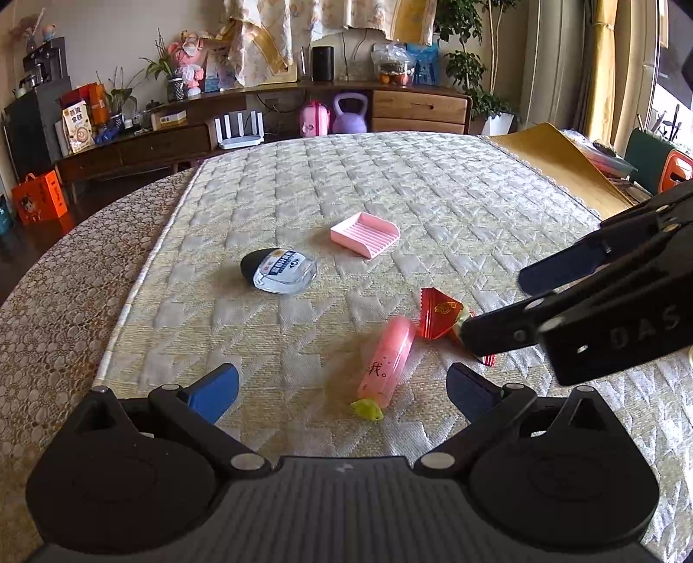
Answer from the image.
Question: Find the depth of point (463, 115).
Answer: 144 centimeters

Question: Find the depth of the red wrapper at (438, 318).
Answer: 17 centimeters

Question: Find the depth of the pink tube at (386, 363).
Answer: 15 centimeters

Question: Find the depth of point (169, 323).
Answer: 19 centimeters

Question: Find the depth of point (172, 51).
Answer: 130 centimeters

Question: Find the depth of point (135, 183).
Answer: 163 centimeters

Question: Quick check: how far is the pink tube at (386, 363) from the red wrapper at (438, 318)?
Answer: 4 centimeters

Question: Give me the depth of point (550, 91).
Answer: 125 centimeters

